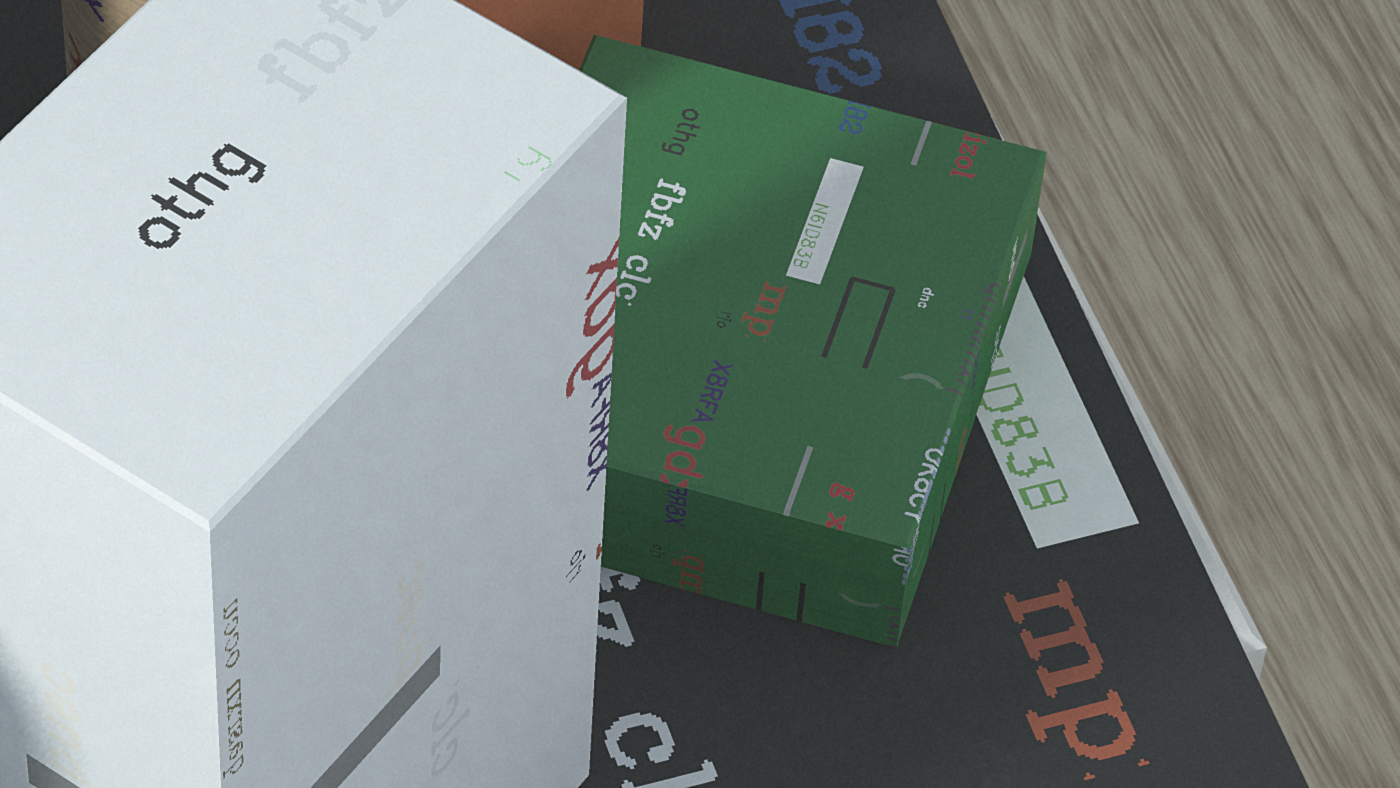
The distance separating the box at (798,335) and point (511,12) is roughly 8.2cm.
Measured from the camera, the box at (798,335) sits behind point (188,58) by 14.8cm.
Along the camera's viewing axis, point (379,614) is 70.8cm out.
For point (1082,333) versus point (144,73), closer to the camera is point (144,73).
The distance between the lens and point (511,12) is 87.7cm.
